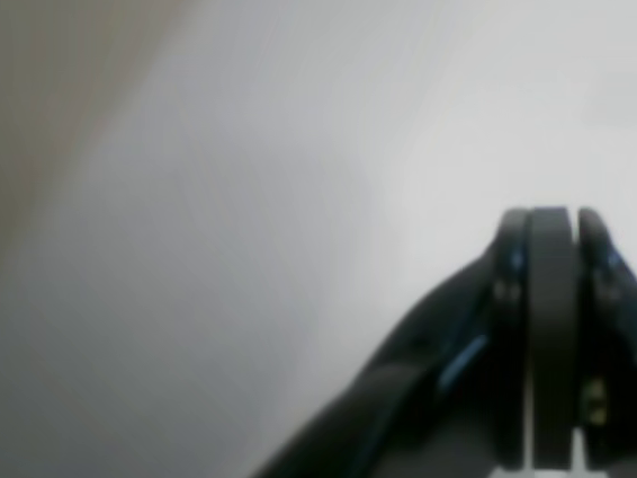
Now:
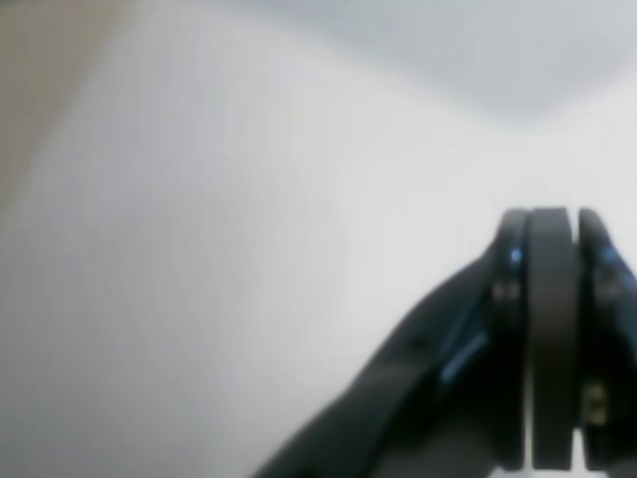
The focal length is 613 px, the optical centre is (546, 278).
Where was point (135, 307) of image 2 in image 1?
[364, 56]
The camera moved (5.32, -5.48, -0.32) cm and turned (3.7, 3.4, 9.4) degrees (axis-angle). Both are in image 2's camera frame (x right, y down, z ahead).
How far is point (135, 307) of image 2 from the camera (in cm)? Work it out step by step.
Same point in image 1: (364, 56)
Lens distortion: small
Corrected for the turn = (364, 56) rotated by (-3.7, -3.4, -9.4) degrees = (297, 131)
Disparity in y = 131 − 307 = -176 px
Pixels from centre = 131 − 278 = -147 px
Depth = (focal length × move down − pixels from centre × move ahead) ÷ disparity = (613 × (-5.48) − (-147) × (-0.32)) ÷ (-176) = (-3359.24 − 47.04) ÷ (-176) = -3406.28 ÷ (-176) = 19.4 cm
